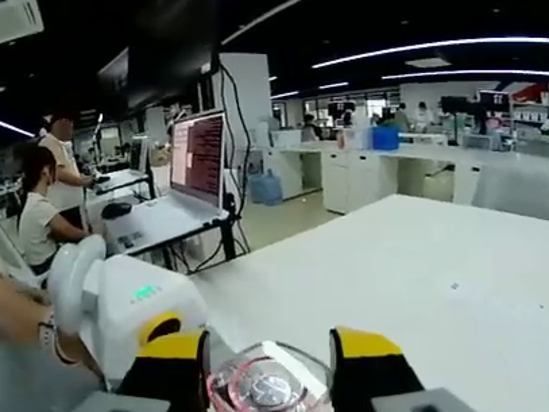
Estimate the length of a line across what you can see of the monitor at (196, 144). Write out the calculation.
Real size: about 21.3 cm
Edges: (196, 116), (196, 197)
Size in the image = 197 - 116 = 81 px
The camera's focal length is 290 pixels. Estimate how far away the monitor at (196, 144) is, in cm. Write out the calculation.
Distance = focal length * real size / size in the image = 290 * 21.3 / 81 = 76.3 cm
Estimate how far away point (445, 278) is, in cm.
49.0
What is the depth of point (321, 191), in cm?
398.1
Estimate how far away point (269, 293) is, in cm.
54.5
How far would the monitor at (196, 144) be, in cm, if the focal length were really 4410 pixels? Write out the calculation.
Distance = focal length * real size / size in the image = 4410 * 21.3 / 81 = 1159.7 cm
